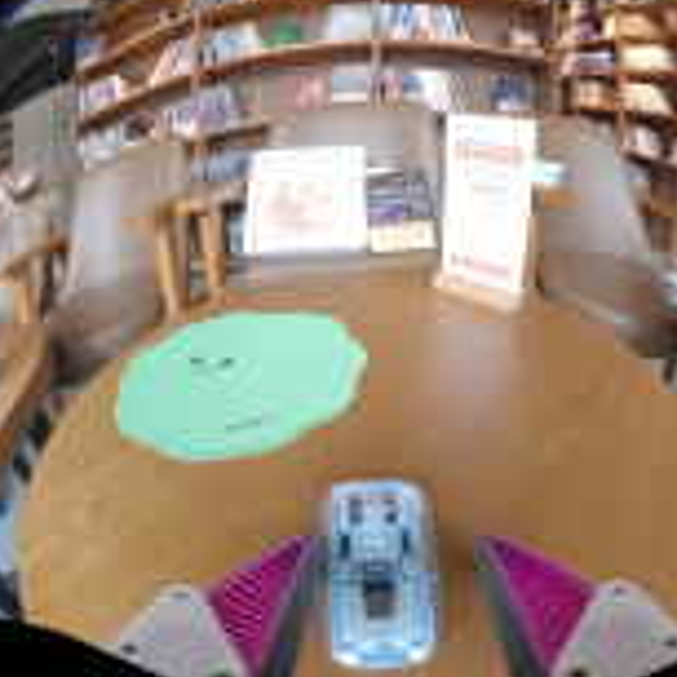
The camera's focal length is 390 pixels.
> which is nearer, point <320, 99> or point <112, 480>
Point <112, 480>
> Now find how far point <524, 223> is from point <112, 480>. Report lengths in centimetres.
Roughly 45.0 cm
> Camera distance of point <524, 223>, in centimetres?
Roughly 36.3 cm
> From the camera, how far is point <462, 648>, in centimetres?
Roughly 13.4 cm
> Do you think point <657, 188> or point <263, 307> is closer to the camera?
Point <263, 307>
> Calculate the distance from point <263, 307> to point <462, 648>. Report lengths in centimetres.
Roughly 40.3 cm
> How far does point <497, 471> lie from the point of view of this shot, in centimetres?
Roughly 22.6 cm
